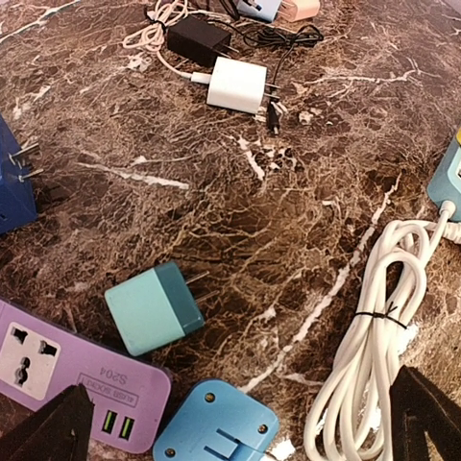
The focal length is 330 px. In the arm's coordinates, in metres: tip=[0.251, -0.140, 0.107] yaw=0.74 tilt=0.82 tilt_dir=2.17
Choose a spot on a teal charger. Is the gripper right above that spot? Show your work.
Teal charger: pixel (153, 306)
Going straight down, the gripper lands at: (204, 387)
Gap right in the picture ≈ -0.030 m
Gap up in the picture ≈ 0.043 m
Picture right, in the arm's axes = (cos(yaw), sin(yaw)) = (cos(0.74), sin(0.74)) = (0.738, 0.674)
Picture up, in the arm's axes = (-sin(yaw), cos(yaw)) = (-0.674, 0.738)
Move = gap right × picture right + gap up × picture up = -0.030 × (0.738, 0.674) + 0.043 × (-0.674, 0.738) = (-0.051, 0.012) m
Target = tip + move = (0.251, -0.140) + (-0.051, 0.012) = (0.200, -0.128) m
Length of the move = √((-0.051)² + 0.012²) = 0.052 m
Lined up (within 0.02 m)? 0.052 ≥ 0.02, so no
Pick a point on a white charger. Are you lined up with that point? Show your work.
White charger: pixel (235, 82)
Going straight down, the gripper lands at: (204, 387)
Gap right in the picture ≈ 0.019 m
Gap up in the picture ≈ 0.211 m
Picture right, in the arm's axes = (cos(yaw), sin(yaw)) = (cos(0.74), sin(0.74)) = (0.738, 0.674)
Picture up, in the arm's axes = (-sin(yaw), cos(yaw)) = (-0.674, 0.738)
Move = gap right × picture right + gap up × picture up = 0.019 × (0.738, 0.674) + 0.211 × (-0.674, 0.738) = (-0.128, 0.169) m
Target = tip + move = (0.251, -0.140) + (-0.128, 0.169) = (0.123, 0.029) m
Length of the move = √((-0.128)² + 0.169²) = 0.212 m
Lined up (within 0.02 m)? 0.212 ≥ 0.02, so no
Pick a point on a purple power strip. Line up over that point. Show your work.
Purple power strip: pixel (24, 355)
Going straight down, the gripper lands at: (204, 387)
Gap right in the picture ≈ -0.099 m
Gap up in the picture ≈ 0.010 m
Picture right, in the arm's axes = (cos(yaw), sin(yaw)) = (cos(0.74), sin(0.74)) = (0.738, 0.674)
Picture up, in the arm's axes = (-sin(yaw), cos(yaw)) = (-0.674, 0.738)
Move = gap right × picture right + gap up × picture up = -0.099 × (0.738, 0.674) + 0.010 × (-0.674, 0.738) = (-0.080, -0.059) m
Target = tip + move = (0.251, -0.140) + (-0.080, -0.059) = (0.171, -0.199) m
Length of the move = √((-0.080)² + (-0.059)²) = 0.099 m
Lined up to begin with (within 0.02 m)? 0.099 ≥ 0.02, so no
